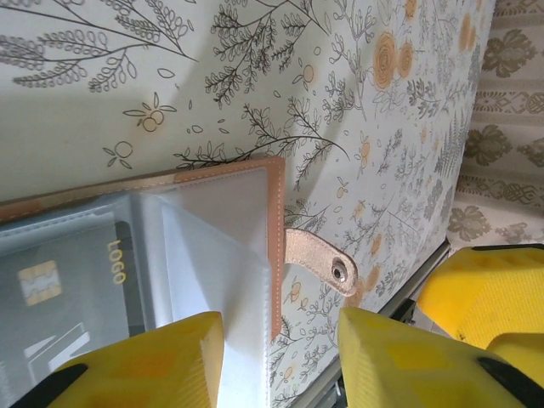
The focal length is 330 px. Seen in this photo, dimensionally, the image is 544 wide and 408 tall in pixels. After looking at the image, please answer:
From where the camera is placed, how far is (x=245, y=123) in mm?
151

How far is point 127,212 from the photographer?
0.339 ft

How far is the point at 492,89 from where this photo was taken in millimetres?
528

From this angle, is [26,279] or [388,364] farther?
[26,279]

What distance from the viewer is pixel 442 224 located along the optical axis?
530 millimetres

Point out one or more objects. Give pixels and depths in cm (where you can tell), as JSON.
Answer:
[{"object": "clear sleeve", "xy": [212, 247]}, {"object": "dark credit card", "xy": [65, 284], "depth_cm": 9.2}]

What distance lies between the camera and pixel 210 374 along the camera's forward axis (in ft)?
0.26

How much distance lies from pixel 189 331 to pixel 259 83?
4.48 inches

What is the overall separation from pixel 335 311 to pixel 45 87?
0.835ft

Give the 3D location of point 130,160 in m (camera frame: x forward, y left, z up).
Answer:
(0.114, 0.050, 0.015)

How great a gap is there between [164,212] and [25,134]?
0.04 meters

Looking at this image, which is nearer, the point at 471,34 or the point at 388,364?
the point at 388,364

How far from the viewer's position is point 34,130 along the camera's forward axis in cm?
9.1

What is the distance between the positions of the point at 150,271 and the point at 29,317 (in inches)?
1.39

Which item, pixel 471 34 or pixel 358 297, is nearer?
pixel 358 297

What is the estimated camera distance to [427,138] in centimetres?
36.7

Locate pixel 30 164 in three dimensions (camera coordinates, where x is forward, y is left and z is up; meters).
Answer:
(0.092, 0.069, 0.011)

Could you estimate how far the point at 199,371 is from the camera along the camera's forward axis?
2.72 inches
